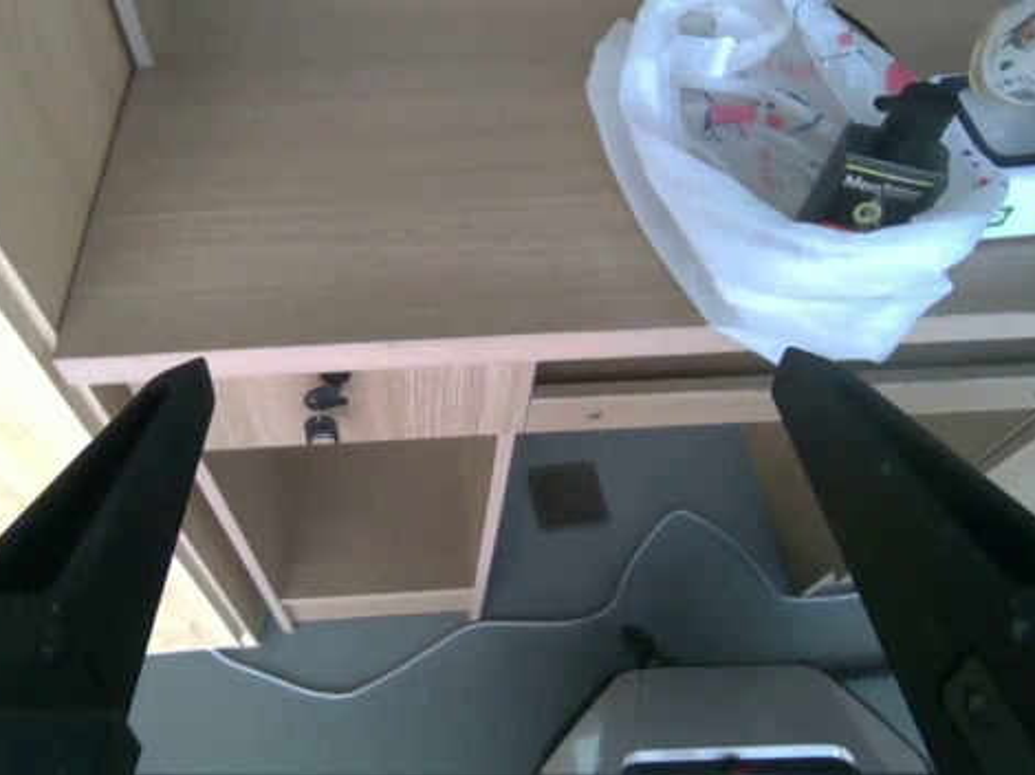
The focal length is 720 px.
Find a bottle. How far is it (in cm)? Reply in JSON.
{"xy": [879, 183], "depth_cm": 42.2}
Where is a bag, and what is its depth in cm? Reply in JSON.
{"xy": [734, 80], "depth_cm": 58.9}
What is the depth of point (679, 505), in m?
1.18
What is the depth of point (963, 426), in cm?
72.5
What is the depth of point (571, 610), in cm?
107.3
